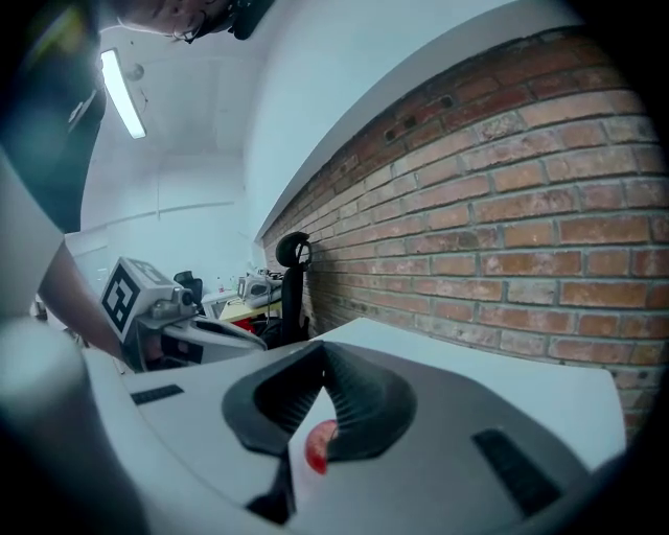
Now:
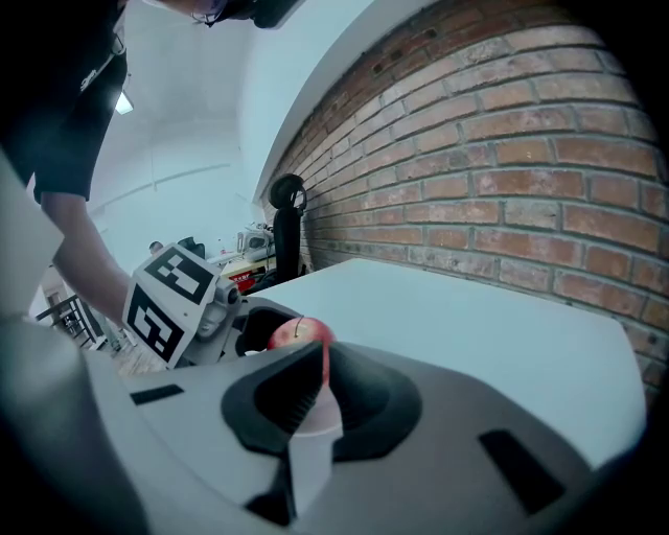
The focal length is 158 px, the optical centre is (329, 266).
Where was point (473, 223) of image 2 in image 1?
[478, 299]
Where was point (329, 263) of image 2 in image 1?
[333, 317]
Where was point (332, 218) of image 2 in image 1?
[338, 275]
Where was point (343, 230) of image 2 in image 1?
[348, 288]
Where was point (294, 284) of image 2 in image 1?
hidden
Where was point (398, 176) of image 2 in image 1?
[407, 248]
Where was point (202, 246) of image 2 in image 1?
[199, 281]
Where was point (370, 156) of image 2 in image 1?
[379, 224]
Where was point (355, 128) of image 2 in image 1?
[365, 193]
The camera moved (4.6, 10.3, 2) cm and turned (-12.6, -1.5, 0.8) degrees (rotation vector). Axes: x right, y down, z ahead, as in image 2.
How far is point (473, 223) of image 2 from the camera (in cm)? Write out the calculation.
In image 1: (478, 299)
Lens distortion: too large to triangulate
Estimated depth ≈ 26.8 cm
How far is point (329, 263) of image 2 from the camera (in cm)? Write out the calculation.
In image 1: (333, 317)
Lens distortion: small
Without the rotation = (333, 317) rotated by (12.6, 1.5, -0.8) degrees = (337, 281)
Parallax in y = 281 - 263 = 18 px
Pixels from centre = 281 - 266 = 15 px
Depth = (focal length × move down - pixels from centre × move ahead) / parallax = (158 × 10.3 - 15 × 2) / 18 = (1627.4 - 30) / 18 = 1597.4 / 18 = 88.7 cm
